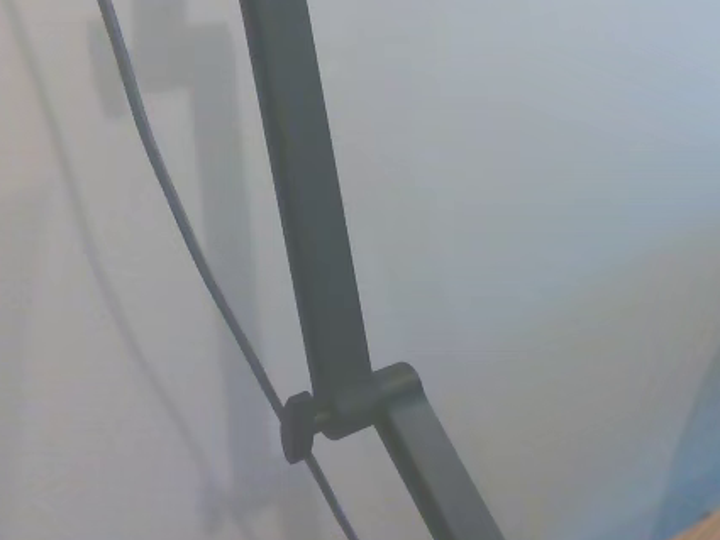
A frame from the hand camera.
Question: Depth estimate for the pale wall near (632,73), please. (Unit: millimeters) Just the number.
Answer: 802

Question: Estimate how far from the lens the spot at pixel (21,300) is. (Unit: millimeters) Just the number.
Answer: 589

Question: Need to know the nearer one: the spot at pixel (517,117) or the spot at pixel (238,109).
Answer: spot at pixel (238,109)

